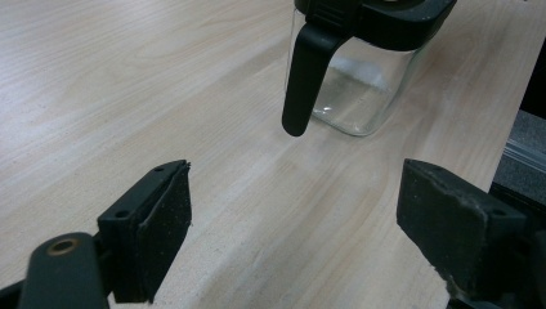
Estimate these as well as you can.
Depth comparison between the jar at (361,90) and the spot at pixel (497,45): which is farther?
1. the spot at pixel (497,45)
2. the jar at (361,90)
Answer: 1
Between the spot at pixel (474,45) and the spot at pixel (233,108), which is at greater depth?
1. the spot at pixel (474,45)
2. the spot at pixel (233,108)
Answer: 1
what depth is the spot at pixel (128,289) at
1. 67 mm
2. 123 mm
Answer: 1
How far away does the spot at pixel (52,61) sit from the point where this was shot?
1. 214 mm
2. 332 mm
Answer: 1
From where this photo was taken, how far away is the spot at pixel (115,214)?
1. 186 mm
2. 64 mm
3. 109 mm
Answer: 2
